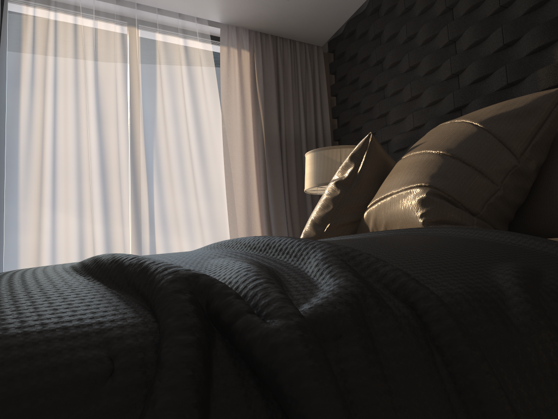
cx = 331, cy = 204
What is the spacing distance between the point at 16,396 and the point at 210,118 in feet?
12.1

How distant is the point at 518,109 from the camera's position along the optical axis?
123cm

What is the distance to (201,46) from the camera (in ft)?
12.4

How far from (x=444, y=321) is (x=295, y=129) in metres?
3.92

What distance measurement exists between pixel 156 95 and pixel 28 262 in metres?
1.40

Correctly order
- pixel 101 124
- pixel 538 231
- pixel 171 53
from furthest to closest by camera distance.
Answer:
1. pixel 171 53
2. pixel 101 124
3. pixel 538 231

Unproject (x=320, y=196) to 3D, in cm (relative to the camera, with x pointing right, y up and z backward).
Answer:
(-10, 7, -417)

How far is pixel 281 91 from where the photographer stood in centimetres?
404

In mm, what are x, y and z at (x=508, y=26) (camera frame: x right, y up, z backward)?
(860, 867, -2333)

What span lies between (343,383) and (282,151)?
3756 millimetres

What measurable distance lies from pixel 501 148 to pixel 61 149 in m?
2.88

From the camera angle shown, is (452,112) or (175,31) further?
(175,31)

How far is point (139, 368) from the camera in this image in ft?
0.80

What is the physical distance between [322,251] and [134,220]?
3.24 metres

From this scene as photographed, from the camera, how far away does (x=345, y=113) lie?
13.0 feet

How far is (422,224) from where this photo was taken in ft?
3.79

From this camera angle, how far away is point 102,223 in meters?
3.24

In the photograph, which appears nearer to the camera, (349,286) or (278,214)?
(349,286)

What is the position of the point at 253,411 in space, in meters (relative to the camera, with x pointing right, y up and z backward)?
(-0.04, -0.11, -0.25)

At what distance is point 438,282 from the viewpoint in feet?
1.26

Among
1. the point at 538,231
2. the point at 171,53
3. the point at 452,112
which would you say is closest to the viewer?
the point at 538,231

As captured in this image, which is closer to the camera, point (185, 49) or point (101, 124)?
point (101, 124)

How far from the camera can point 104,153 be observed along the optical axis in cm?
323
